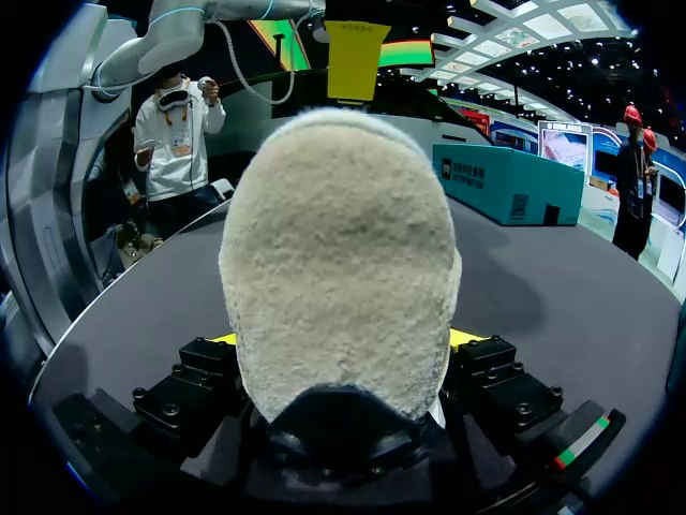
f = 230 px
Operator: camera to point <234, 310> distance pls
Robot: 5.5 centimeters
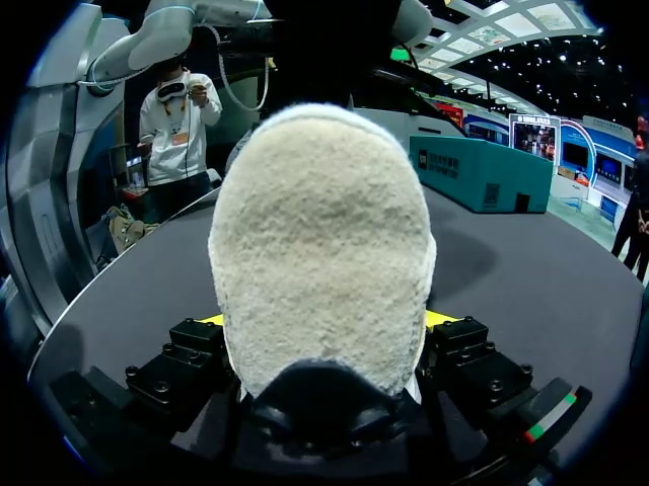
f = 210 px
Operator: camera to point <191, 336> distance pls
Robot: 6.1 centimeters
